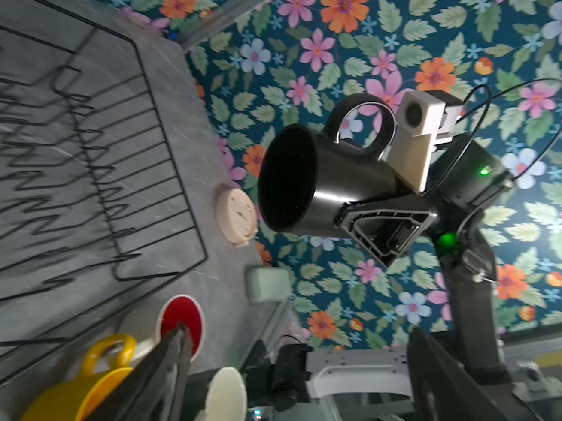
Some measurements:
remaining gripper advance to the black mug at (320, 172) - 11.8 centimeters
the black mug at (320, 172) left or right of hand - Right
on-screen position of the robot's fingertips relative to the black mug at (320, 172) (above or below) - Below
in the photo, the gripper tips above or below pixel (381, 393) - Above
